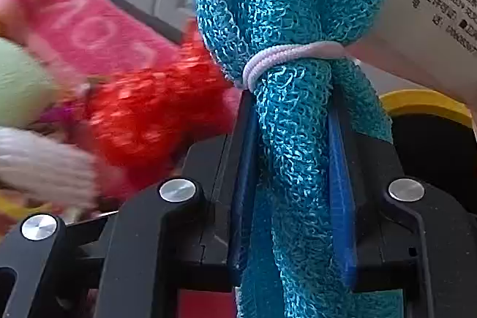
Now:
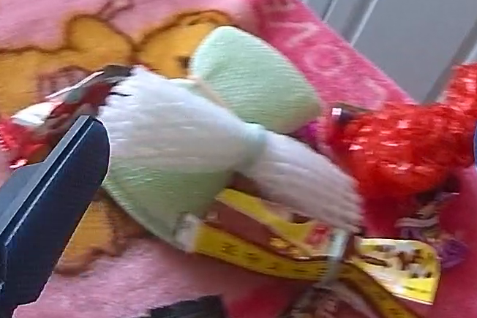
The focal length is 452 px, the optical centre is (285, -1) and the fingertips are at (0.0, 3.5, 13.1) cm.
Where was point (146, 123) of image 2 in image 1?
out of view
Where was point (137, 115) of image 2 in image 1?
out of view
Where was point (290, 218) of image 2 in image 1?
[25, 204]
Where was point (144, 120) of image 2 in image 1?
out of view
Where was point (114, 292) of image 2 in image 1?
out of view
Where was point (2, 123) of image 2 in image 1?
out of view
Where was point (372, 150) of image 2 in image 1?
[107, 122]
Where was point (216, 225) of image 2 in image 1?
out of view
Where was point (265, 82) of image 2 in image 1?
out of view
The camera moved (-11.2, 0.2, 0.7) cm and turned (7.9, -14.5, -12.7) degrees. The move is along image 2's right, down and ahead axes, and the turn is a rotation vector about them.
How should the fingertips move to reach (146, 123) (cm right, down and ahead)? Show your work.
Same point in image 1: out of view, so can't triangulate
Depth ≈ 18.6 cm
Right of the camera ≈ -6.1 cm
Down from the camera ≈ 5.5 cm
Offset = (right, down, depth) - fingertips = (-6.1, 5.5, 18.6) - (0.0, 3.5, 13.1) = (-6.1, 2.0, 5.5) cm
Would the fingertips close on that exact spot? no
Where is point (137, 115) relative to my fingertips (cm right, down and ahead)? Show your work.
Same point in image 1: out of view, so can't triangulate
Depth ≈ 18.6 cm
Right of the camera ≈ -6.5 cm
Down from the camera ≈ 5.1 cm
Offset = (right, down, depth) - fingertips = (-6.5, 5.1, 18.6) - (0.0, 3.5, 13.1) = (-6.5, 1.6, 5.5) cm
Would the fingertips close on that exact spot? no
